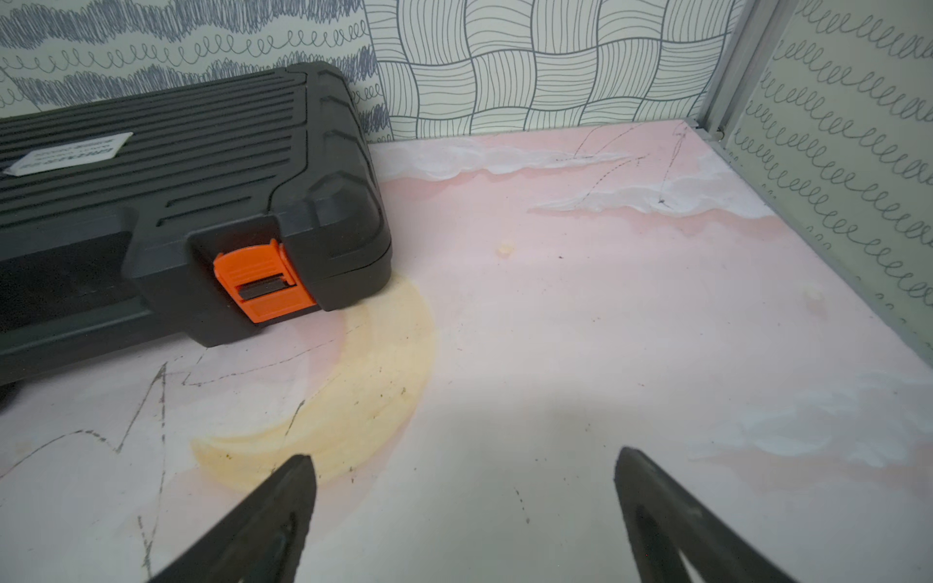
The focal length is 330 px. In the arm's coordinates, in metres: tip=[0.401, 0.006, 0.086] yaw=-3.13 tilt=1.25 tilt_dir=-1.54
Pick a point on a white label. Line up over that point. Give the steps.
White label: at (92, 150)
Where the gripper would land: (473, 527)
Gap right in the picture ≈ -0.271 m
Gap up in the picture ≈ 0.198 m
Picture right, in the arm's axes = (cos(yaw), sin(yaw)) = (cos(-3.13), sin(-3.13)) = (-1.000, -0.012)
Picture up, in the arm's axes = (-sin(yaw), cos(yaw)) = (0.012, -1.000)
Move = gap right × picture right + gap up × picture up = -0.271 × (-1.000, -0.012) + 0.198 × (0.012, -1.000) = (0.273, -0.195) m
Goal = tip + move = (0.401, 0.006) + (0.273, -0.195) = (0.674, -0.189) m
Distance to move = √(0.273² + (-0.195)²) = 0.335 m
Already lined up (within 0.02 m)? 0.335 ≥ 0.02, so no
